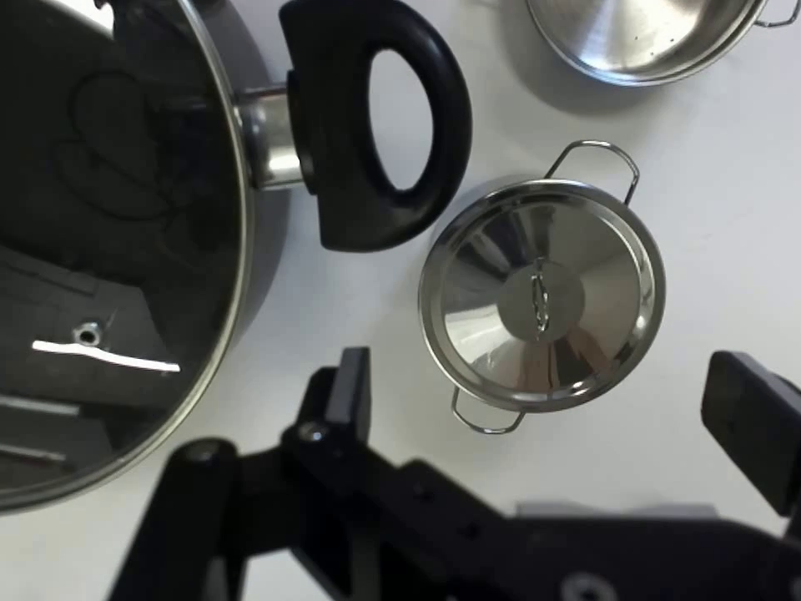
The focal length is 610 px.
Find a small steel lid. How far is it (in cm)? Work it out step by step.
Pixel: (543, 270)
Endpoints: (436, 359), (647, 232)
Size in the image = √((647 − 436)² + (359 − 232)²) = 246 px
Actual size ≈ 9.9 cm
Depth = focal length × actual size / size in the image = 610 × 9.9 / 246 = 24.5 cm
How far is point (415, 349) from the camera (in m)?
0.330
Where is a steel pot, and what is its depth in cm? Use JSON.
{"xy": [83, 157], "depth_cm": 30.3}
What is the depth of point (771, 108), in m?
0.286
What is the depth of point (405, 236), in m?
0.208
